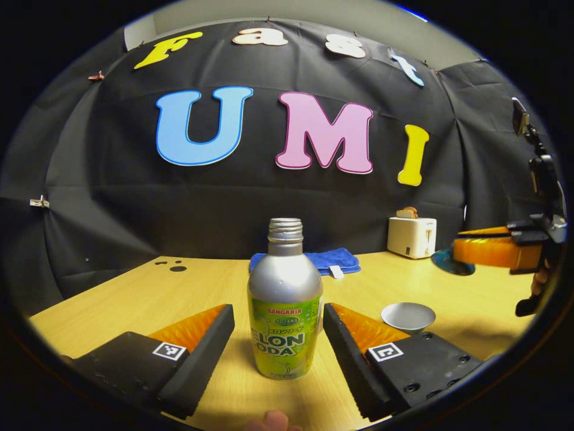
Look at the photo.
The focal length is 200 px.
- Between the spot at pixel (191,196) and the spot at pixel (396,251), what's closest to the camera?
1) the spot at pixel (191,196) 2) the spot at pixel (396,251)
- 1
- Can you tell how far the spot at pixel (406,294) is from the camera?
1) 263 mm 2) 477 mm 3) 144 mm
- 1
- distance from the spot at pixel (443,238) to the spot at pixel (406,294)?
1) 516 mm 2) 109 mm 3) 307 mm 4) 183 mm
- 1
- How far is it from the spot at pixel (376,239) over to the spot at pixel (396,251)?
1) 56 mm 2) 25 mm 3) 83 mm 4) 37 mm
- 3
- The spot at pixel (363,340) and the spot at pixel (219,85): distance?
1) 593 mm 2) 164 mm 3) 312 mm 4) 1129 mm
- 1
- Which one is closer up, the spot at pixel (376,239) or the spot at pixel (219,85)?
1) the spot at pixel (219,85) 2) the spot at pixel (376,239)
- 1
